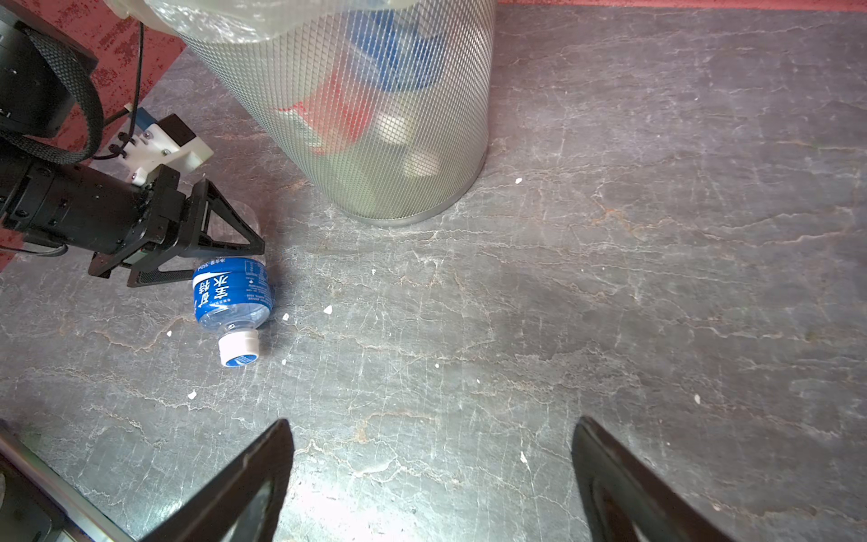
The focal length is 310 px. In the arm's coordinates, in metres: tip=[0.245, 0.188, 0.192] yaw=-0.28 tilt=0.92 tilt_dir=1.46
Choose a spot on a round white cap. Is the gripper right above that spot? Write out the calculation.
Round white cap: at (240, 347)
Going straight down, the gripper lands at: (472, 422)
Offset right in the image ≈ -0.205 m
Offset up in the image ≈ 0.061 m
Image right, in the arm's axes = (cos(yaw), sin(yaw)) = (cos(-0.28), sin(-0.28)) = (0.961, -0.276)
Image up, in the arm's axes = (-sin(yaw), cos(yaw)) = (0.276, 0.961)
Move = offset right × image right + offset up × image up = -0.205 × (0.961, -0.276) + 0.061 × (0.276, 0.961) = (-0.180, 0.115) m
Target = tip + move = (0.245, 0.188) + (-0.180, 0.115) = (0.065, 0.303) m
Distance to move = √((-0.180)² + 0.115²) = 0.214 m
Lined up (within 0.02 m)? 0.214 ≥ 0.02, so no
